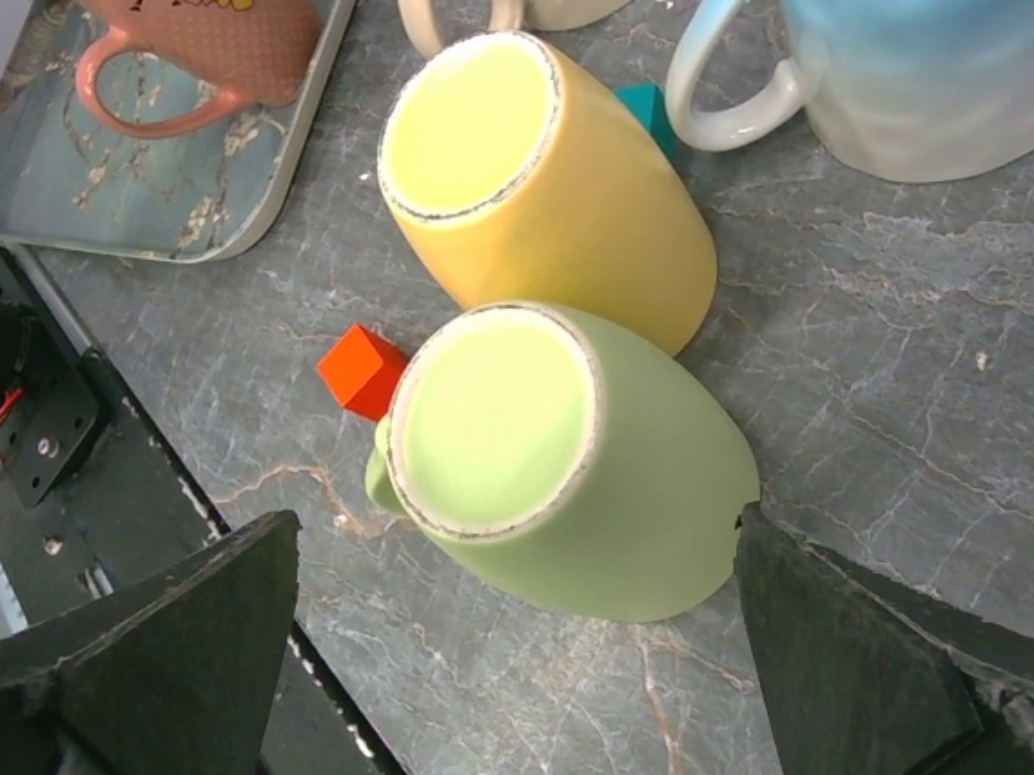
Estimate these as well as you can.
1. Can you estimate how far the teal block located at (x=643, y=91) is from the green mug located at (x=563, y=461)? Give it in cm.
17.0 centimetres
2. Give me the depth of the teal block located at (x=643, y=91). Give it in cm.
27.4 centimetres
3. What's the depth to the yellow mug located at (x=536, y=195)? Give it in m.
0.193 metres
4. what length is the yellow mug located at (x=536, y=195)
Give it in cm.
11.8 centimetres
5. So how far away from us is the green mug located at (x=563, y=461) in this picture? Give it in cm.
16.5 centimetres
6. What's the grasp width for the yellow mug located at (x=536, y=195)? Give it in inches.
2.8 inches
